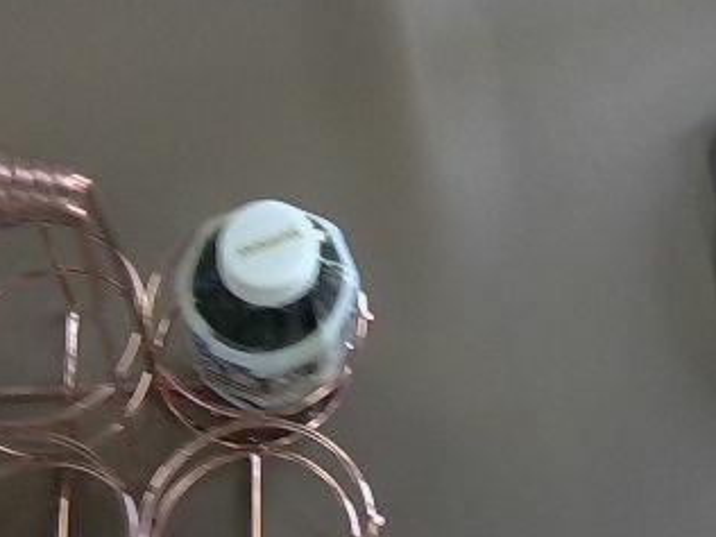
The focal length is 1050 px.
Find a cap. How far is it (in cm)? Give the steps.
Position in the image: (270, 248)
Opposite edges: (269, 200), (269, 307)
Apparent size = 307 - 200 = 107 px
Actual size ~ 4.1 cm
Depth = focal length * actual size / apparent size = 1050 * 4.1 / 107 = 40.2 cm
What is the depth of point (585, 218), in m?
0.581
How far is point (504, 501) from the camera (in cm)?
51.9
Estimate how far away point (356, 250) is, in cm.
55.2
